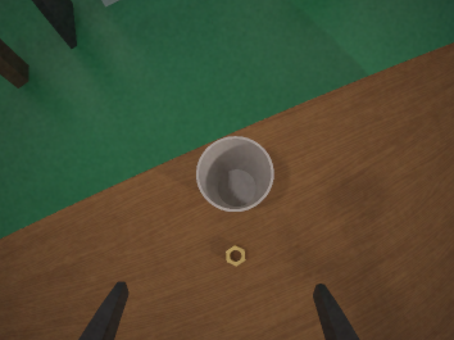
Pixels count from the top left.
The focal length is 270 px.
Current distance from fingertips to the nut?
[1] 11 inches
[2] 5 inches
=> 1
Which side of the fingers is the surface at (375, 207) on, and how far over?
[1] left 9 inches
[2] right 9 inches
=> 2
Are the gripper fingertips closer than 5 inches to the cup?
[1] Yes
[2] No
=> 2
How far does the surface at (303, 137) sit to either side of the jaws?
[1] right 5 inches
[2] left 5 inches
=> 1
